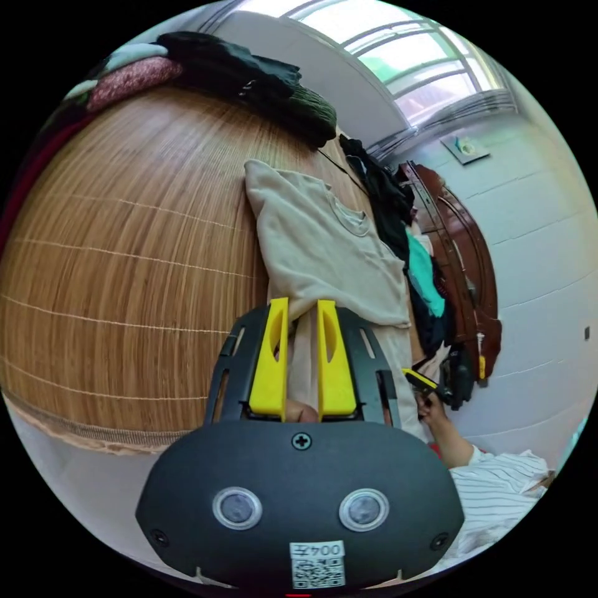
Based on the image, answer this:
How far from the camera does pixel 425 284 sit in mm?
1906

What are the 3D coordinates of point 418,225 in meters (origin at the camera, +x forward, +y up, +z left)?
(3.053, 1.715, -2.515)

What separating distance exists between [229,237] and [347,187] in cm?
123.6

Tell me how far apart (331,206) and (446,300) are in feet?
8.076

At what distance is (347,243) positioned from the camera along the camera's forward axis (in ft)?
2.733

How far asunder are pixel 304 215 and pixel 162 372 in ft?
2.245

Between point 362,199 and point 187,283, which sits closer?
point 187,283

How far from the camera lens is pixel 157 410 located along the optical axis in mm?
265

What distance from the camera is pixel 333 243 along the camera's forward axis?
74.5 cm

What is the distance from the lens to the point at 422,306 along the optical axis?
1.615 m

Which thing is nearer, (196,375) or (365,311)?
(196,375)

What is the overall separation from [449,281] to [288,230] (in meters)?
3.491

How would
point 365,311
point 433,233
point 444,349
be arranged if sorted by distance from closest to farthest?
point 365,311 → point 444,349 → point 433,233

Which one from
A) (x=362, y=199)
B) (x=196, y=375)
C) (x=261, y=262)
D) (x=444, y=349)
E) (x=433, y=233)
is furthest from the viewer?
(x=433, y=233)

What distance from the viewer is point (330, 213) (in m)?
0.825

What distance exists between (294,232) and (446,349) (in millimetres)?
2852

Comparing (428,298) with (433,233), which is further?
(433,233)

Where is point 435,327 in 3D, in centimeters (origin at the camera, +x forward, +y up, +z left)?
(173.1, -26.5, -160.1)

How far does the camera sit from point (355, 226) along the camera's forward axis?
3.371 feet

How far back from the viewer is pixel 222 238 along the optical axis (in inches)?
18.40

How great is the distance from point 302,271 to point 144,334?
466 millimetres

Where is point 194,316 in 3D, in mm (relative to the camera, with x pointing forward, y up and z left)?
(378, -25, 257)

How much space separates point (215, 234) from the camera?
1.490 ft
